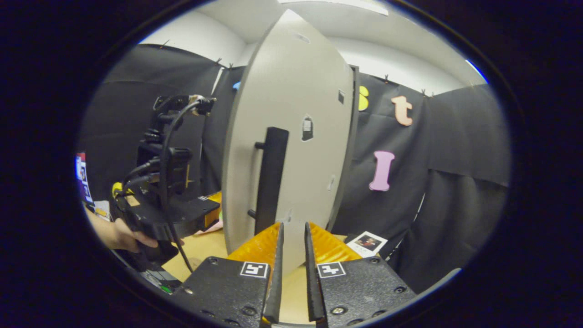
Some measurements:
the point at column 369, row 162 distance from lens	886 millimeters.
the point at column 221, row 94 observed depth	957 millimeters.
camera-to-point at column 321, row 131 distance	276 millimeters.
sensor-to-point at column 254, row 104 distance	153 millimeters.
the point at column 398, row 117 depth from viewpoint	855 millimeters.
